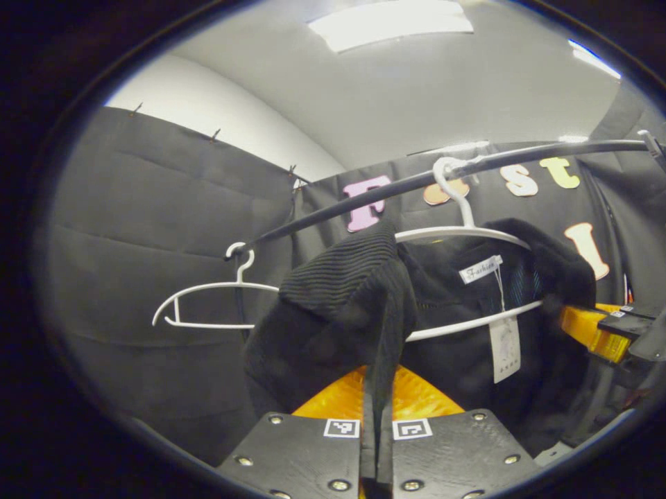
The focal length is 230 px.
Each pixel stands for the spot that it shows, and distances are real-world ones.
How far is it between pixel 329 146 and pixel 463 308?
2998 millimetres

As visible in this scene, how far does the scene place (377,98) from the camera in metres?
1.805

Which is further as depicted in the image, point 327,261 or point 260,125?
point 260,125

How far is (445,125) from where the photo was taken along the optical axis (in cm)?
204.1

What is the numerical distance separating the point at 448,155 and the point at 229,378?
1753 millimetres

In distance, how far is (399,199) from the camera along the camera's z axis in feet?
3.710

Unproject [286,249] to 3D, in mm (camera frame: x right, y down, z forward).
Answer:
(-272, -3, 1287)

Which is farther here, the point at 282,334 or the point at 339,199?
the point at 339,199

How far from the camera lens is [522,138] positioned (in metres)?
1.773

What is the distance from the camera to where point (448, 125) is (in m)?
2.043

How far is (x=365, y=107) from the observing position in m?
1.960

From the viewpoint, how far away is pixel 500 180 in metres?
0.856

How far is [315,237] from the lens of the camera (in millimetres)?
1282

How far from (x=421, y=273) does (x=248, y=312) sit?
971 millimetres

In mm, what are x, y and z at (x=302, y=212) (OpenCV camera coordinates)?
(-204, -269, 1411)

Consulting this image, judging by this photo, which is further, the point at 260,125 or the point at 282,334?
the point at 260,125

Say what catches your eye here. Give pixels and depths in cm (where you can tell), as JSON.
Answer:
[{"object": "black garment", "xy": [343, 304], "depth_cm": 11.6}, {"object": "bare hanger", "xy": [209, 295]}, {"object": "loaded hanger", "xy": [463, 231]}, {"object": "black rail", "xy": [419, 181], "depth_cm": 24.4}]

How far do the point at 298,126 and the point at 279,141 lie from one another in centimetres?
61.0
